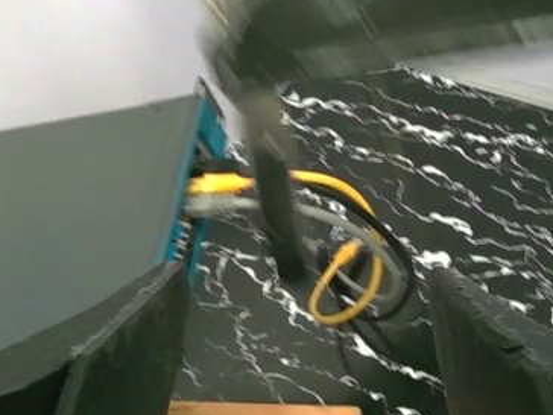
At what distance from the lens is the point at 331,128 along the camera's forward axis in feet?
2.70

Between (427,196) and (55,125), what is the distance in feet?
1.41

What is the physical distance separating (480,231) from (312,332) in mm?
217

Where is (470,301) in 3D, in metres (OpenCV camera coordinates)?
(0.039, 0.019, 0.117)

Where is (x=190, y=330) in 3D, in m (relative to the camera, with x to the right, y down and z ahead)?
(-0.098, 0.142, 0.694)

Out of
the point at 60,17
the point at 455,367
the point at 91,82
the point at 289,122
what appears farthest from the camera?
the point at 289,122

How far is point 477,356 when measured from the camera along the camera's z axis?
0.359 feet

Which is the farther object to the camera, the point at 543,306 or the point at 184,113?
the point at 543,306

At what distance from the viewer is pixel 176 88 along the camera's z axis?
759 millimetres

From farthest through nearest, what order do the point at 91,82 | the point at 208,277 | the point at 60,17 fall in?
the point at 208,277 > the point at 91,82 > the point at 60,17

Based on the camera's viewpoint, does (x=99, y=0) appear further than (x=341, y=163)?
No

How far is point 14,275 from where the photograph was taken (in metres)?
0.37

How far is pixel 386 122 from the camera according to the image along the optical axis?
79.6cm

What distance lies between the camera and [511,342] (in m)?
0.09

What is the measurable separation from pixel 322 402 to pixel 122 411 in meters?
0.52

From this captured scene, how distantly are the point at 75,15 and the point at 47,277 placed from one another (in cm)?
37.1

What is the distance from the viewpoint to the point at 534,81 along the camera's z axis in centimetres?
75.5

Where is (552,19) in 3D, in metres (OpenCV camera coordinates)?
(0.046, -0.032, 0.096)

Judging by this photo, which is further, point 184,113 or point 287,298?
point 287,298

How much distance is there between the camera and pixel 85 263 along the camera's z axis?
0.35 m

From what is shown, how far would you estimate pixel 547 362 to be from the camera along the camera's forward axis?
0.277 ft

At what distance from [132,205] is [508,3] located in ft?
0.99

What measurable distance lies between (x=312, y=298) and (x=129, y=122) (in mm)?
324
